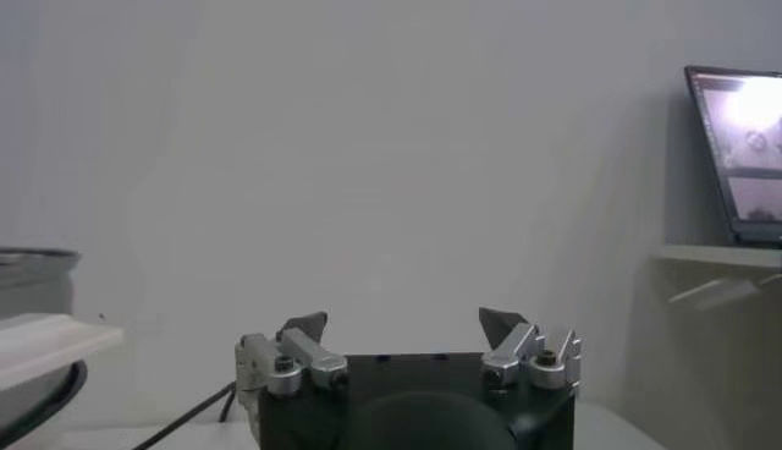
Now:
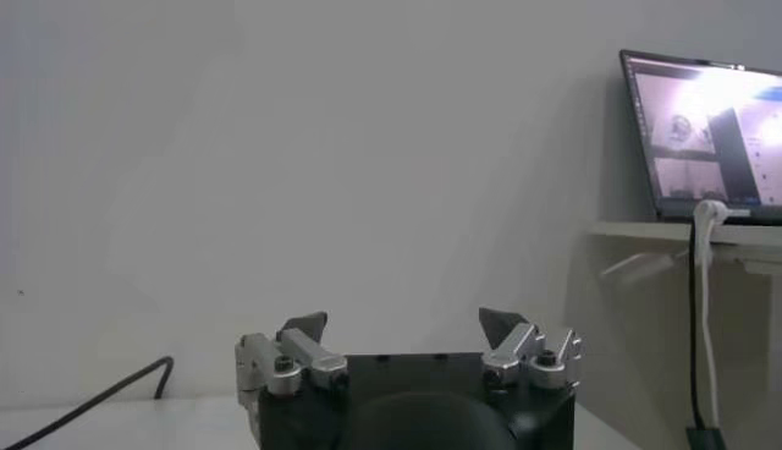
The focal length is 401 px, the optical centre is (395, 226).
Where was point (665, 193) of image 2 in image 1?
[742, 215]
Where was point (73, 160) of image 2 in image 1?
[152, 191]
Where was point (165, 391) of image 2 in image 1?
[229, 415]
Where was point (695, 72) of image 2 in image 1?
[771, 86]
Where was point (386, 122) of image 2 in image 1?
[444, 148]
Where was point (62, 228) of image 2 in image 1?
[141, 255]
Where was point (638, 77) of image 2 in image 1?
[706, 94]
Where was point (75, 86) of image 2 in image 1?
[154, 122]
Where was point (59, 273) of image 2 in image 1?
[137, 298]
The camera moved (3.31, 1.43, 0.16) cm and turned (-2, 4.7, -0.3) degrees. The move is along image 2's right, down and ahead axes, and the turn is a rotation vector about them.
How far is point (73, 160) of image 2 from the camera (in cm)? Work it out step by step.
Same point in image 1: (152, 191)
Lens distortion: small
Corrected for the turn = (152, 191) rotated by (2, -4.7, 0.3) degrees = (104, 173)
Shift in x = 104 - 73 = 31 px
Pixels from centre = 104 - 395 = -291 px
Depth = (focal length * move right - pixels from centre * move ahead) / shift = (401 * 3.31 - (-291) * 0.16) / 31 = (1327.31 - (-46.56)) / 31 = 1373.87 / 31 = 44.3 cm
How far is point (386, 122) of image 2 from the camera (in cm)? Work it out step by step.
Same point in image 1: (444, 148)
Lens distortion: small
Corrected for the turn = (444, 148) rotated by (2, -4.7, 0.3) degrees = (412, 134)
Shift in x = 412 - 386 = 26 px
Pixels from centre = 412 - 395 = 17 px
Depth = (focal length * move right - pixels from centre * move ahead) / shift = (401 * 3.31 - 17 * 0.16) / 26 = (1327.31 - 2.72) / 26 = 1324.59 / 26 = 50.9 cm
